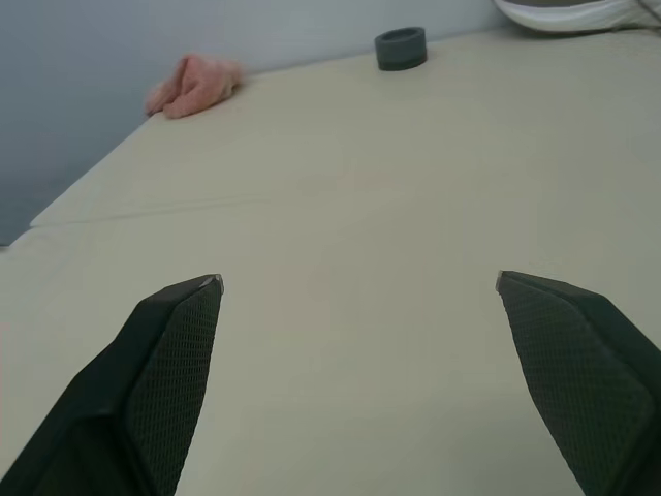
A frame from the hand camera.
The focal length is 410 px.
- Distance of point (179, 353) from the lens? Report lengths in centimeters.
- Roughly 7.2 cm.
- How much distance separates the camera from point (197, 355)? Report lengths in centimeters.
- 8.2 cm, roughly.
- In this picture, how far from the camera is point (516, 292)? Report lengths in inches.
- I'd estimate 3.7 in.
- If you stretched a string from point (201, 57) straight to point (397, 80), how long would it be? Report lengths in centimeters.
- The distance is about 28.4 cm.
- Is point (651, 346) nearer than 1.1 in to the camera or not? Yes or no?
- no
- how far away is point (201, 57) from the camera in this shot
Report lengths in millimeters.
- Roughly 571 mm from the viewpoint.
